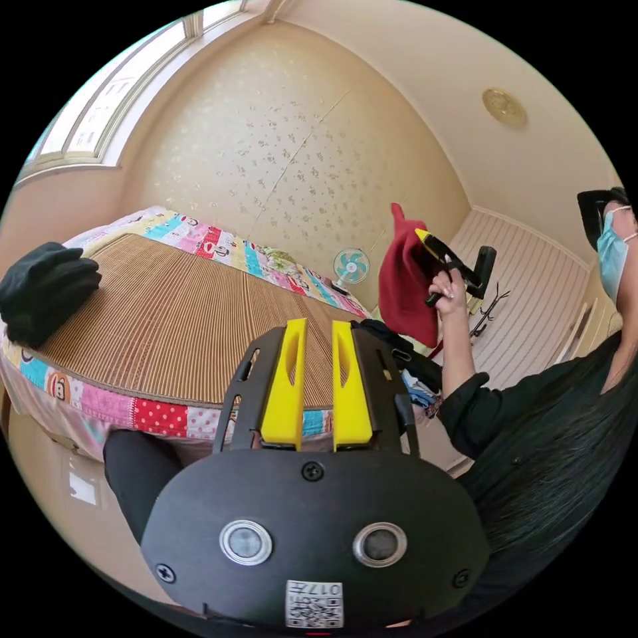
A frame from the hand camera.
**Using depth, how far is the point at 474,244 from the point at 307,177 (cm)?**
approximately 278.7cm

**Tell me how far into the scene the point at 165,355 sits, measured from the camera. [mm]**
approximately 390mm

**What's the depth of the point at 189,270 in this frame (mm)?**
approximately 773mm

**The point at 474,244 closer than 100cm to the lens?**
no

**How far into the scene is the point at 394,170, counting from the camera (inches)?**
approximately 66.9in

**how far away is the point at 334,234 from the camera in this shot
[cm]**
approximately 203.4cm

